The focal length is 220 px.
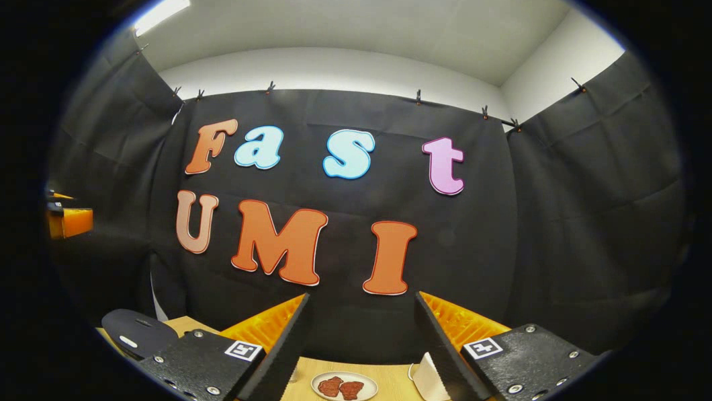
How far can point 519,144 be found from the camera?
36.73 inches

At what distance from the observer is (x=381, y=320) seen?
709 mm

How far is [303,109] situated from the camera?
3.174 feet

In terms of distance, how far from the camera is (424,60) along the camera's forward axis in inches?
83.41

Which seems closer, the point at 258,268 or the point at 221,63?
the point at 258,268

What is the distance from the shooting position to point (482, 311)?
69.7cm

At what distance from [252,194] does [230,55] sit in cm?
239.3

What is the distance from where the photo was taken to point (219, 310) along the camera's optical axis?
713 millimetres

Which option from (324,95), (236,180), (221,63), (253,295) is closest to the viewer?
(253,295)

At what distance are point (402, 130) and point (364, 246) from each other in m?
0.609

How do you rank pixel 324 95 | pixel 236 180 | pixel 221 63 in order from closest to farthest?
pixel 236 180, pixel 324 95, pixel 221 63

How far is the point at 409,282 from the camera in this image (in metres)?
0.752

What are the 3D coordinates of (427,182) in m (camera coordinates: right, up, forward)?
(0.300, 0.084, 0.871)

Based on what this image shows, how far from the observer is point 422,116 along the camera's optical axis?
38.58 inches

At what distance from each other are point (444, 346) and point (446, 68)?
10.088 feet

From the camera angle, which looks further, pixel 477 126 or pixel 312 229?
pixel 477 126

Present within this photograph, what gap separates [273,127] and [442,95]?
189.6cm

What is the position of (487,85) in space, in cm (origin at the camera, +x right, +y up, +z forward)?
(181.1, 180.8, 216.9)

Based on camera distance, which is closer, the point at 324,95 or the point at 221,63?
the point at 324,95

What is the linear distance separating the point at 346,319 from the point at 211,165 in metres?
1.005

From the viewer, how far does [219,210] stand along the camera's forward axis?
825mm

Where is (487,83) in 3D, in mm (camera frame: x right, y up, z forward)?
(1843, 1882, 2207)

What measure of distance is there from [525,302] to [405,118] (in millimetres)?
1117
